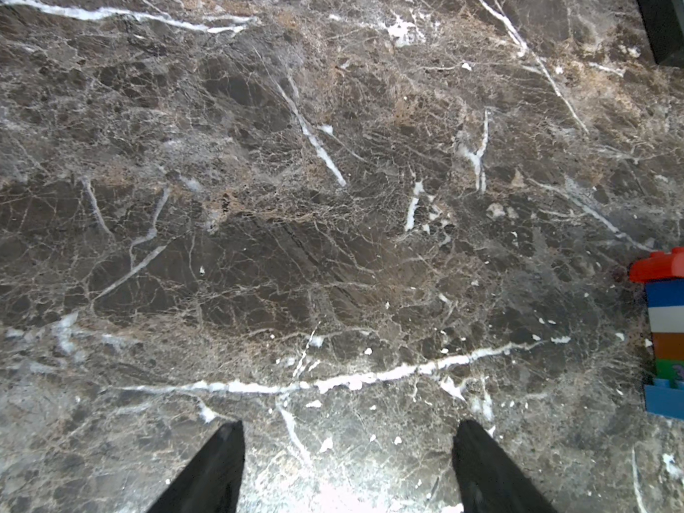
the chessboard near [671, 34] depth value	33.0 cm
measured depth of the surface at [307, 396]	20.5 cm
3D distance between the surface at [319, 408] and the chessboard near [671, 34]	47.4 cm
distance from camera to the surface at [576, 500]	23.3 cm
